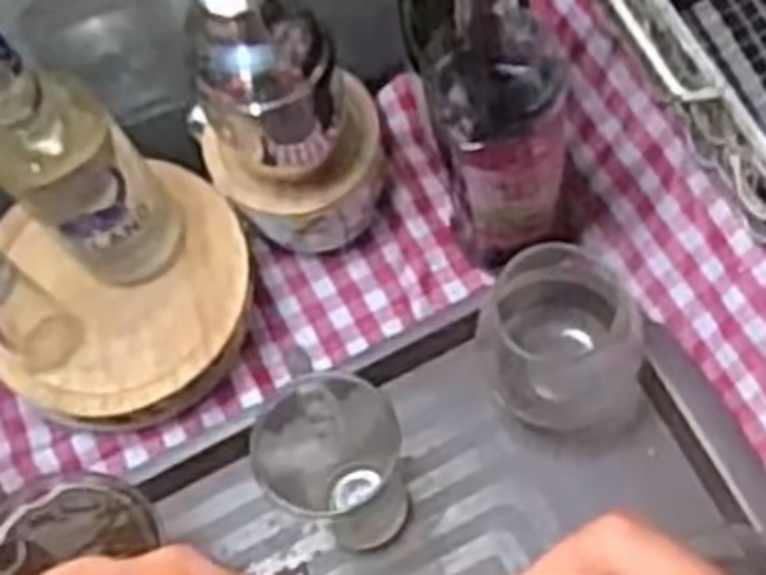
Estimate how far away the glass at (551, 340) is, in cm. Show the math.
Endpoints: (560, 242), (560, 437)
True size ≈ 10.9 cm
Apparent size = 437 − 242 = 195 px
Focal length ≈ 1300 px
Depth = focal length × true size ÷ apparent size = 1300 × 10.9 ÷ 195 = 72.7 cm
